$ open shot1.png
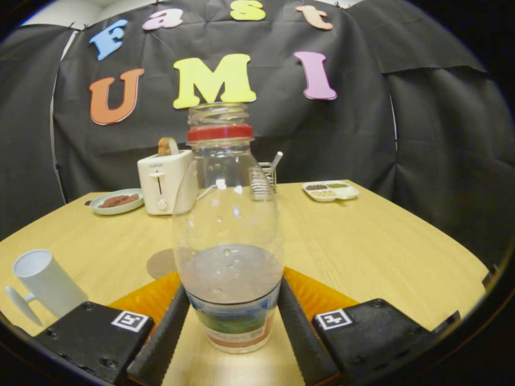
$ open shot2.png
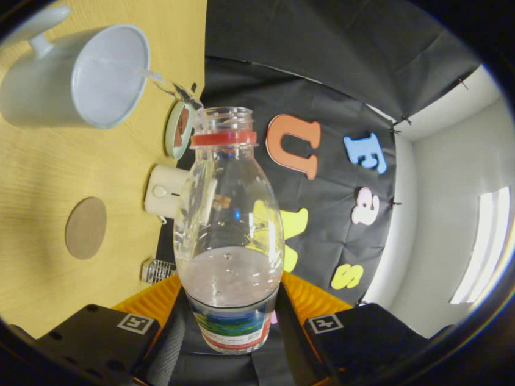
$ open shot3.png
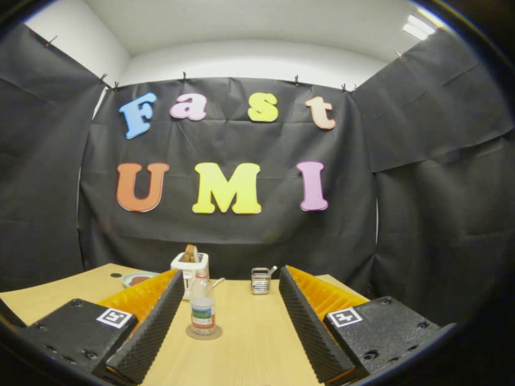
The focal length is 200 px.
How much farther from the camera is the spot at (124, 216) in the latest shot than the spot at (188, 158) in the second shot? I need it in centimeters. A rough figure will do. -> 18
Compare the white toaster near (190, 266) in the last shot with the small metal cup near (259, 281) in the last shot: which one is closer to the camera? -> white toaster
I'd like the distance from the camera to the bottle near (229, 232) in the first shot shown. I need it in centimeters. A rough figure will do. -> 9
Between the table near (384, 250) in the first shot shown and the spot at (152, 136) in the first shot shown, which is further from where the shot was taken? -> spot at (152, 136) in the first shot shown
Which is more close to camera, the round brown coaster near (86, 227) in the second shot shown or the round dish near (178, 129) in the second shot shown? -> round brown coaster
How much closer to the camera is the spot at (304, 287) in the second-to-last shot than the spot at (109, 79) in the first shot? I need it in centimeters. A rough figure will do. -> 52
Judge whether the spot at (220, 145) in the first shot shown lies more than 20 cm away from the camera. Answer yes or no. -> No
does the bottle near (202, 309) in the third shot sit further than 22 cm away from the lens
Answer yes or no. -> Yes
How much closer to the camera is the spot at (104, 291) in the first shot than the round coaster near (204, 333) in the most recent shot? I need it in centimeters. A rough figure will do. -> 17
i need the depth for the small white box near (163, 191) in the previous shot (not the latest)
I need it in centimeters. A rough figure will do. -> 41
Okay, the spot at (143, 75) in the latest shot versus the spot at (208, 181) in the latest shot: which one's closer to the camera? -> spot at (208, 181) in the latest shot
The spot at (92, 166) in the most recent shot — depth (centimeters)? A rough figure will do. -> 93
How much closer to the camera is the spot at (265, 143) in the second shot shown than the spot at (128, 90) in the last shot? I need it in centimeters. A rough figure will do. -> 29
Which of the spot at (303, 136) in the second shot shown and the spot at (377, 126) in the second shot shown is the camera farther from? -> spot at (377, 126) in the second shot shown
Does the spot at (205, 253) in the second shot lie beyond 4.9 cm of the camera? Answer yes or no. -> Yes
